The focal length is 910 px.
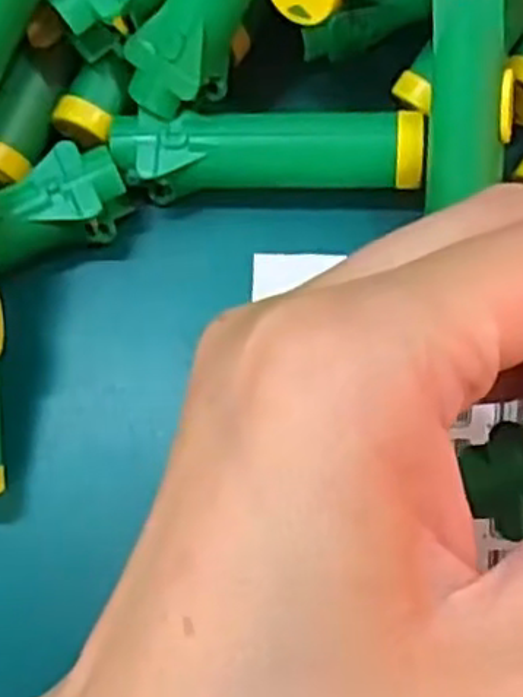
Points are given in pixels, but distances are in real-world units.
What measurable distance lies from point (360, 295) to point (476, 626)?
46mm

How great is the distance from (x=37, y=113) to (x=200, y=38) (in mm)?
51

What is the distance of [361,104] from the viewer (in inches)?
10.82

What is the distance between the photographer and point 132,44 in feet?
0.787

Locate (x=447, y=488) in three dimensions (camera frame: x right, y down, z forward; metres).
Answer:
(0.025, 0.019, 0.121)

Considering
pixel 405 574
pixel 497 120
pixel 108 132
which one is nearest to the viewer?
pixel 405 574

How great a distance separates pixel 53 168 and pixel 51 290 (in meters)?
0.037

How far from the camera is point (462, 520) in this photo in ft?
0.407

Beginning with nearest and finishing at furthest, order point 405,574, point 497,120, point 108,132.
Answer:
point 405,574
point 497,120
point 108,132

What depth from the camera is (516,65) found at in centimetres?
23.8

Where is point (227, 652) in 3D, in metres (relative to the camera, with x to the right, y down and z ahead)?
(-0.004, 0.039, 0.112)

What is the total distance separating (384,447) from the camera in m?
0.110

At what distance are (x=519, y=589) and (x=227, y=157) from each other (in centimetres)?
15.5

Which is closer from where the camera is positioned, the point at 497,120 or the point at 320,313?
the point at 320,313

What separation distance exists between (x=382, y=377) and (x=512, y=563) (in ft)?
0.114

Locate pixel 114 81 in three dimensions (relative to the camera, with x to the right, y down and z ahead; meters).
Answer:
(-0.038, -0.069, 0.248)

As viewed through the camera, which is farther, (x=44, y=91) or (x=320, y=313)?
(x=44, y=91)

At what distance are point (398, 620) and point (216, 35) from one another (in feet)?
0.553

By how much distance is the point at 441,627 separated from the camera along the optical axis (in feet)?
0.373

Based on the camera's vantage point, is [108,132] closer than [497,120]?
No

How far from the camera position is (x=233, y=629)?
0.112m

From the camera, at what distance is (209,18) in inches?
9.13

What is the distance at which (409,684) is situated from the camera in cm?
10.8
